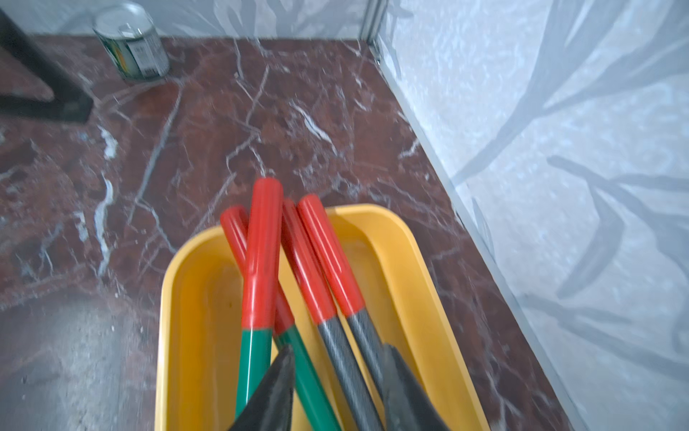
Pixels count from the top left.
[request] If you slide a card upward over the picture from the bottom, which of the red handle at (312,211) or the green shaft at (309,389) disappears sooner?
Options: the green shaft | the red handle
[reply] the green shaft
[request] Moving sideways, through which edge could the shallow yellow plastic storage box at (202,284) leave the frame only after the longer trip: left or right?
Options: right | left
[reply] right
